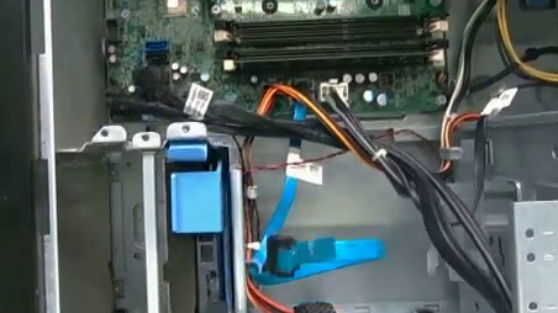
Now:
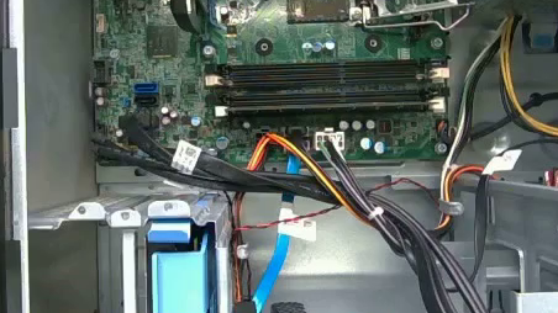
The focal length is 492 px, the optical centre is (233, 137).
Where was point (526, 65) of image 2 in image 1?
[522, 23]
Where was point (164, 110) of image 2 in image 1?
[175, 66]
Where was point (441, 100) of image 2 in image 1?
[440, 51]
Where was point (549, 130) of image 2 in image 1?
[545, 76]
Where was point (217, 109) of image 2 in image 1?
[226, 62]
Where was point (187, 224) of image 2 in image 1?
[203, 146]
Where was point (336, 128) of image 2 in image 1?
[340, 81]
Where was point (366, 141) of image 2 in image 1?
[368, 93]
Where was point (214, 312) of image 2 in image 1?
[229, 232]
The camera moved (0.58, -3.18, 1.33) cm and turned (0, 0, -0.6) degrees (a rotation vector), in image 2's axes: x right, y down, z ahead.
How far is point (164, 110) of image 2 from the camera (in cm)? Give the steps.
Match in image 1: (175, 66)
Lens distortion: small
With the camera's turn undone = (175, 66) rotated by (0, 0, 0.6) degrees = (176, 65)
Shift in y = 65 - 110 = -45 px
Pixels from centre = 65 - 137 = -72 px
Depth = (focal length * move down - pixels from centre * move ahead) / shift = (492 * (-3.18) - (-72) * 1.33) / (-45) = (-1564.56 - (-95.76)) / (-45) = -1468.8 / (-45) = 32.6 cm
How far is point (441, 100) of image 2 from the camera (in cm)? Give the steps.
Match in image 1: (440, 51)
Lens distortion: small
With the camera's turn undone = (440, 51) rotated by (0, 0, 0.6) degrees = (441, 53)
Shift in y = 53 - 100 = -47 px
Pixels from centre = 53 - 137 = -84 px
Depth = (focal length * move down - pixels from centre * move ahead) / shift = (492 * (-3.18) - (-84) * 1.33) / (-47) = (-1564.56 - (-111.72)) / (-47) = -1452.84 / (-47) = 30.9 cm
